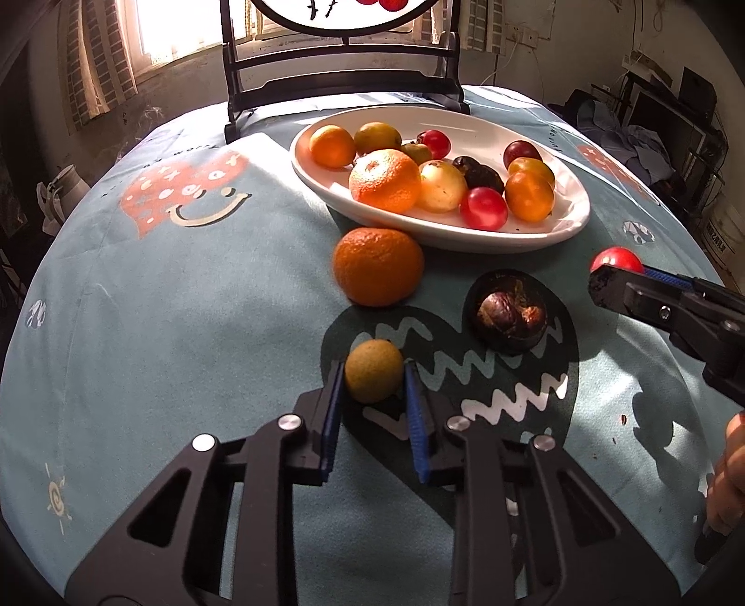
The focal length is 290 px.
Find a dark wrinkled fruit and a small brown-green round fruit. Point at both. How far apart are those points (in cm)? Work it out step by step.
Dark wrinkled fruit: at (511, 315), depth: about 12.4 cm
Small brown-green round fruit: at (374, 376), depth: about 11.0 cm
Offset across the image: about 6.9 cm
Depth offset = 12.4 - 11.0 = 1.4 cm
Total distance = sqrt(offset across the image^2 + depth offset^2) = sqrt(6.9^2 + 1.4^2) = 7.0 cm
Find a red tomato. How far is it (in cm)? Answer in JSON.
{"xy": [616, 259], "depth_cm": 8.9}
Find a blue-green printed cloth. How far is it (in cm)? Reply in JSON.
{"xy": [163, 327], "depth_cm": 13.6}
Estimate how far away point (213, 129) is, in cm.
34.4
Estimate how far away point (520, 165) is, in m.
0.193
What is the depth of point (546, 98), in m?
0.893
